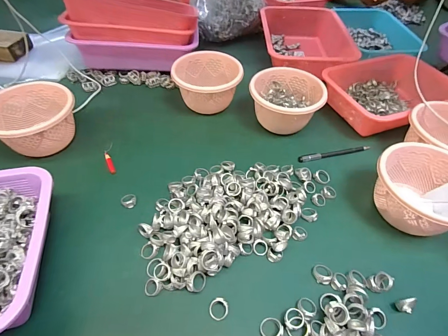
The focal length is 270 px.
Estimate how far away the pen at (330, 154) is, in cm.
54.2
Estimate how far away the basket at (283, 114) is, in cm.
57.2
